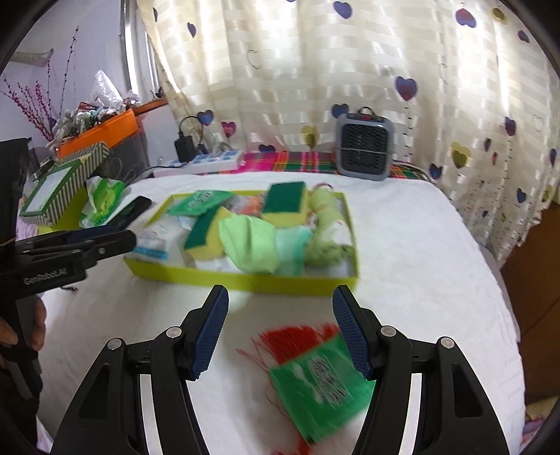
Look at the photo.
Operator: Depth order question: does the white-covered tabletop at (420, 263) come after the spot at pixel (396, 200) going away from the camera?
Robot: no
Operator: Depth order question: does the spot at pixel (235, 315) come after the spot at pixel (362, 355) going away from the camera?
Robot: yes
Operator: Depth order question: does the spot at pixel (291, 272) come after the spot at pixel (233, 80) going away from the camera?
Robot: no
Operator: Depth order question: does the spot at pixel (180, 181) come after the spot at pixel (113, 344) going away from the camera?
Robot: yes
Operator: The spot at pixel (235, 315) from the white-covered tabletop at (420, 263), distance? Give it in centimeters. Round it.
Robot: 23
